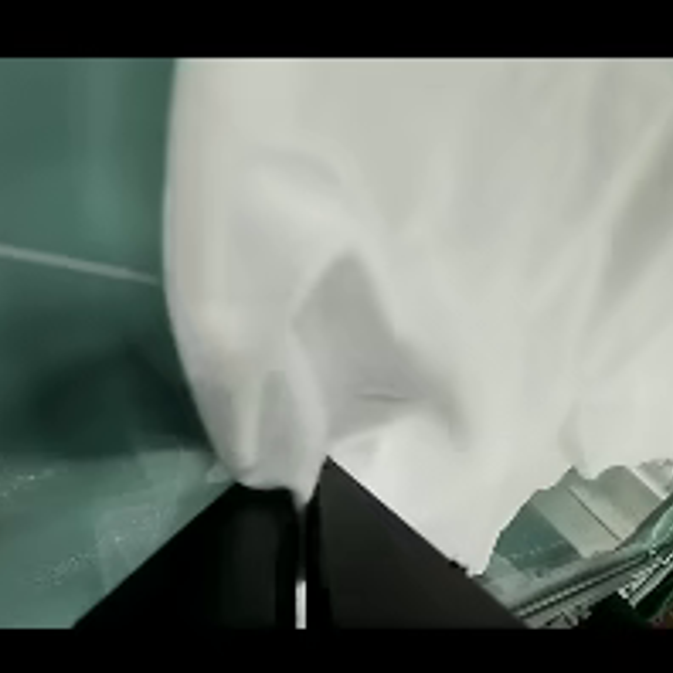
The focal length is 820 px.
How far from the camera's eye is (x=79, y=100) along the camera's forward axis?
95 millimetres

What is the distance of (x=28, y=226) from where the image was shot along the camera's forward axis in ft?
0.327

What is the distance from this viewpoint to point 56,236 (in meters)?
0.103

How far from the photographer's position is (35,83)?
91 millimetres
